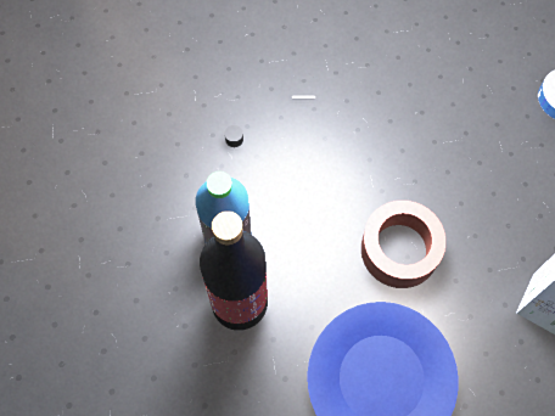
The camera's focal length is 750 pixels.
**Question:** How far does the spot at pixel x=342, y=400 sit from the spot at pixel x=410, y=276?
1) 324 mm 2) 184 mm
**Answer:** 2

**Question:** How far apart are the spot at pixel x=381, y=333 and the spot at pixel x=326, y=338 in real space, point to point?
1) 135 mm 2) 77 mm
**Answer:** 2

**Question:** Tell me how far into the scene the spot at pixel x=410, y=276 sits, measured from the camera.
1) 1018 mm 2) 641 mm
**Answer:** 1

